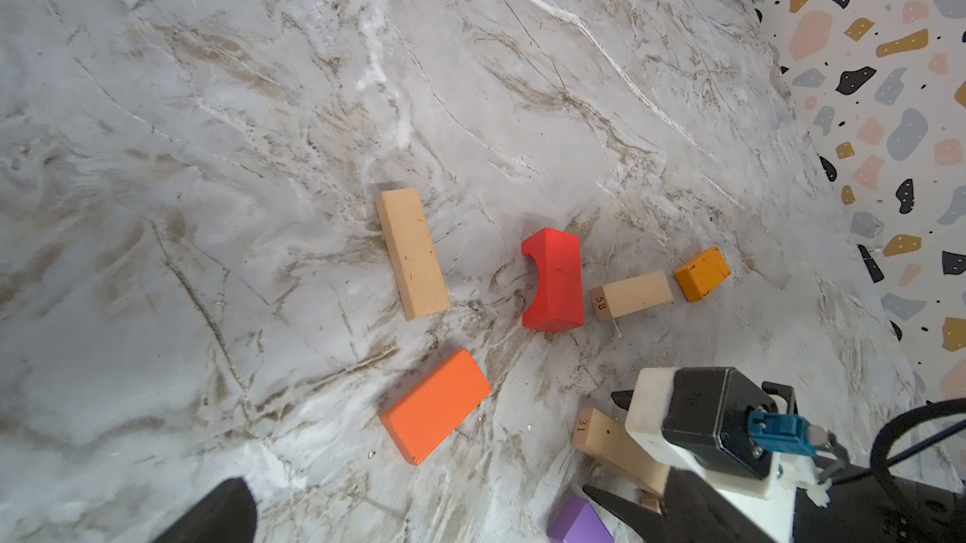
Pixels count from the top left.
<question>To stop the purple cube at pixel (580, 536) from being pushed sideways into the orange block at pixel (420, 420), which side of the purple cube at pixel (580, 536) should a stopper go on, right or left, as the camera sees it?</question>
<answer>Left</answer>
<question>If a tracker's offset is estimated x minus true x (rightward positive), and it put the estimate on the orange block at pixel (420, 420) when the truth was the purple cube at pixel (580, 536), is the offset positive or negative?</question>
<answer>Negative</answer>
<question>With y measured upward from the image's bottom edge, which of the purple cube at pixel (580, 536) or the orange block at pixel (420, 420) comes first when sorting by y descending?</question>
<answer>The orange block</answer>
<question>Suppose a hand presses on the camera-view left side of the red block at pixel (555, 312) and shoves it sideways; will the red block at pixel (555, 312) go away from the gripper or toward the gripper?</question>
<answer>Away from the gripper</answer>
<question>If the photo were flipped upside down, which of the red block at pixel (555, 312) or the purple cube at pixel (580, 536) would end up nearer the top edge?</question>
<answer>The purple cube</answer>
